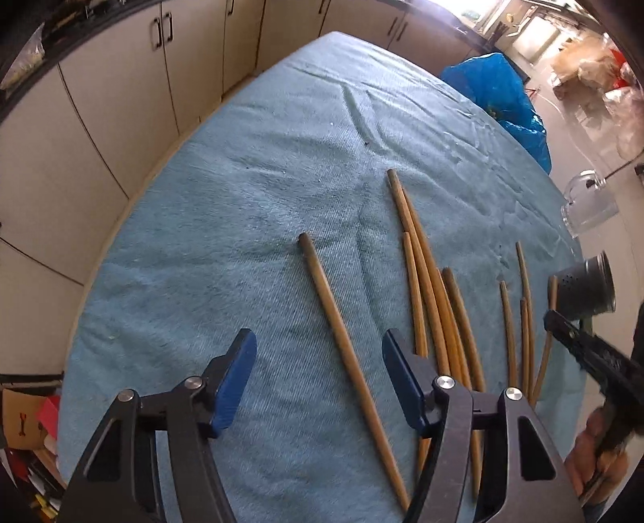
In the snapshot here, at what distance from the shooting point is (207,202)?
14.6cm

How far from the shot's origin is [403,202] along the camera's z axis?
0.596 feet

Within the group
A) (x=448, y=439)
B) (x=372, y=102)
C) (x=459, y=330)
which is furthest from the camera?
(x=372, y=102)

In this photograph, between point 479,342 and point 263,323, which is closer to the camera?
point 263,323

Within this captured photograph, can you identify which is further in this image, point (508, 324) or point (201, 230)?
point (508, 324)

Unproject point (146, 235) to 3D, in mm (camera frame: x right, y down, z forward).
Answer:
(-110, -22, 129)

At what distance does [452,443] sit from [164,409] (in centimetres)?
9.0

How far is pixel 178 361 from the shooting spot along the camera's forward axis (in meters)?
0.115

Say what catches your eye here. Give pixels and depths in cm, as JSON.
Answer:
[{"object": "blue towel", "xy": [248, 193], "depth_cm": 15.6}, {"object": "blue plastic bag", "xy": [498, 96], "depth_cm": 45.2}, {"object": "looser group", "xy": [523, 322], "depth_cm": 19.3}]

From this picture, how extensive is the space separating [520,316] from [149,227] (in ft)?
1.112

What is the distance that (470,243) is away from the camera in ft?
0.657

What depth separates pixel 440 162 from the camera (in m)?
0.226

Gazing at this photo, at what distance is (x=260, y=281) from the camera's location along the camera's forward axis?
0.142 m

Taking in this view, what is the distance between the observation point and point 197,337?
12.2 cm

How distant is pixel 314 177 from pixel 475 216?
170mm

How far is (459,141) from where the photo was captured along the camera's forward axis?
256 mm

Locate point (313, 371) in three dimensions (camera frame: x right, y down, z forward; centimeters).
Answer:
(-0.4, 5.9, 13.4)

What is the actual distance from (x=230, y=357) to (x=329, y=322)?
0.068 m
